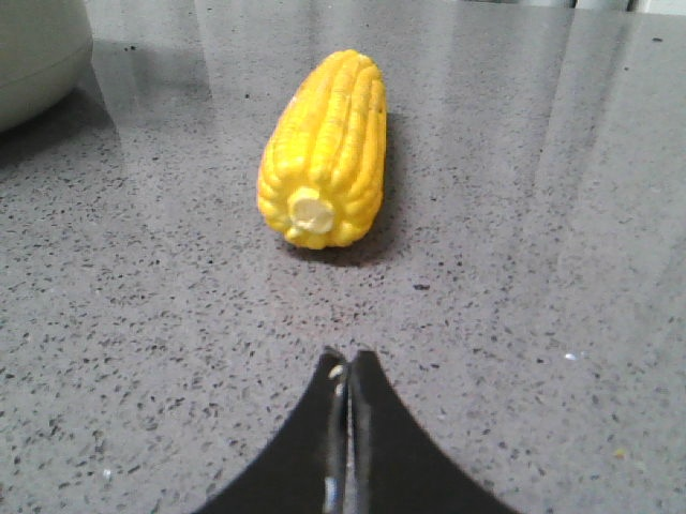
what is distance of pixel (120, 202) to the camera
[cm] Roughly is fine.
25cm.
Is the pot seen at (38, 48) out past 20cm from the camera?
Yep.
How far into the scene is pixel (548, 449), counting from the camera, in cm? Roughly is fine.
15cm.
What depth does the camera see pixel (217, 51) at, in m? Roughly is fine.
0.44m.
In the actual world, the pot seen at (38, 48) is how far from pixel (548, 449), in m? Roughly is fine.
0.30m.
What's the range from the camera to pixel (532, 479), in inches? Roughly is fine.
6in.
